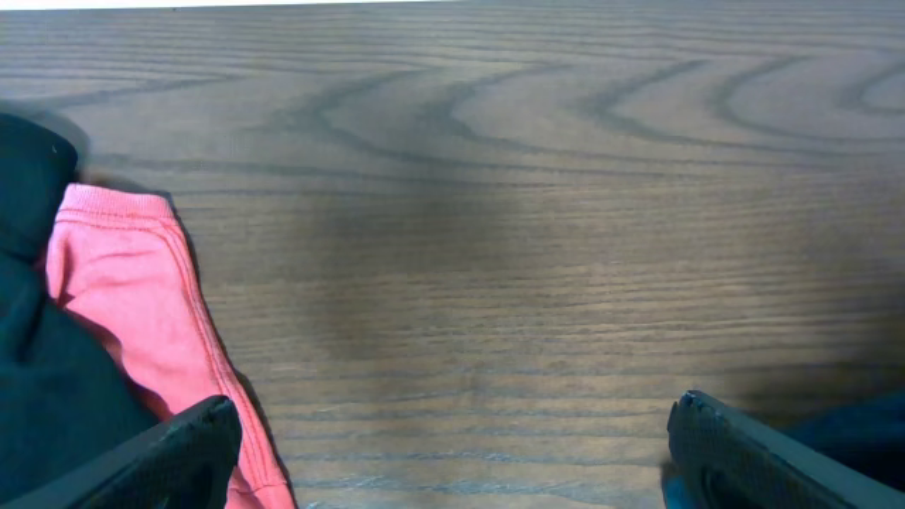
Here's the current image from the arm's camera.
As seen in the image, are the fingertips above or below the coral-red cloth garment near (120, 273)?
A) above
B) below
B)
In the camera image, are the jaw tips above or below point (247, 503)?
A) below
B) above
B)
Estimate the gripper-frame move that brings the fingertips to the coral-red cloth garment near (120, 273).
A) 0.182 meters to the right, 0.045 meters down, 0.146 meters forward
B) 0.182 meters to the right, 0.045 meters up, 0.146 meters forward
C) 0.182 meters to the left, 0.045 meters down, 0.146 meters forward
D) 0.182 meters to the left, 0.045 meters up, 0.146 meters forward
C)
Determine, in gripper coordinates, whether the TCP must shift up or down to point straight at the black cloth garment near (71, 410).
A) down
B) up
A)
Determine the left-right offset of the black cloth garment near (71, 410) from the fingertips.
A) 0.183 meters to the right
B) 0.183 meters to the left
B)
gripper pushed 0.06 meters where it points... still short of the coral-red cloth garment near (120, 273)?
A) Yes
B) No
A)
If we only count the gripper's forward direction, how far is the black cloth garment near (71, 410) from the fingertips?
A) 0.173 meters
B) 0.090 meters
B)
